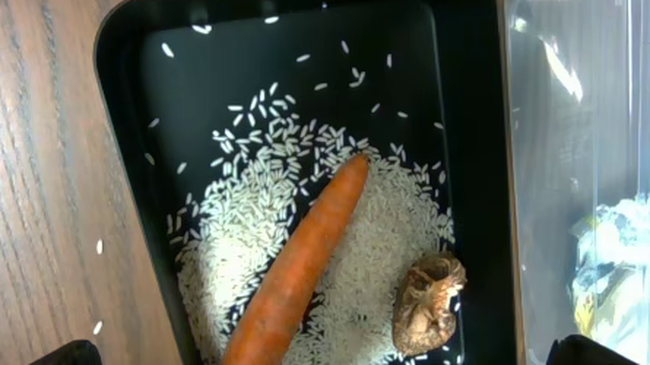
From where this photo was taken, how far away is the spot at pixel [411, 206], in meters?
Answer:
0.280 meters.
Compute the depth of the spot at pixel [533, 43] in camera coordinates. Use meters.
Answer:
0.294 meters.
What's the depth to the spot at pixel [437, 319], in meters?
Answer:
0.276 meters.
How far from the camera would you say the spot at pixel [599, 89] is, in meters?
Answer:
0.323 meters.
